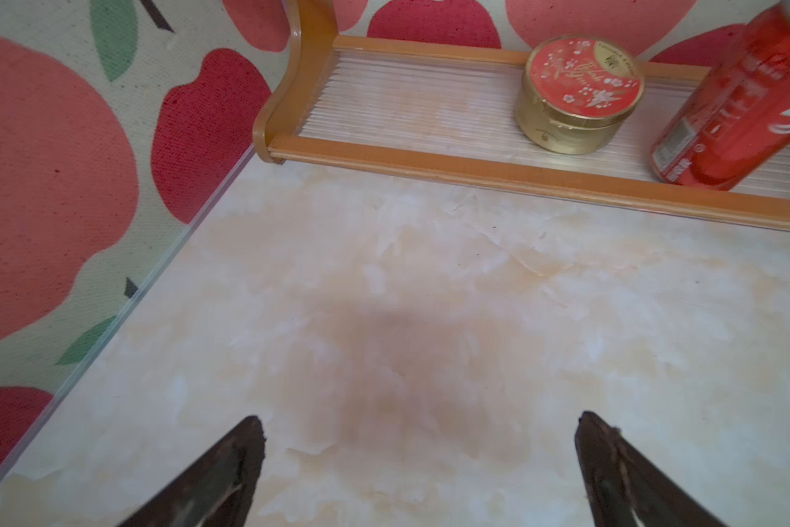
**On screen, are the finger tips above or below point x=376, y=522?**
In the frame, the finger tips are above point x=376, y=522.

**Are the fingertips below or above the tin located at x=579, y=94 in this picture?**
The fingertips appear below the tin located at x=579, y=94 in the picture.

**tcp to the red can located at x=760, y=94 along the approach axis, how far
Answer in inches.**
Looks like 5.3 in.

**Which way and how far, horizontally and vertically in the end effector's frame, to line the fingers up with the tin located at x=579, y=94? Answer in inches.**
To line the gripper up with the tin located at x=579, y=94 in its own frame, it should move 5.3 in right and 3.3 in up.

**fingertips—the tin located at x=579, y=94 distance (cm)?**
About 26.8 cm.

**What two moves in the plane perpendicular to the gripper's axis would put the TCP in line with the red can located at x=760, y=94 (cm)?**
Move the gripper 20.1 cm right and 8.5 cm up.

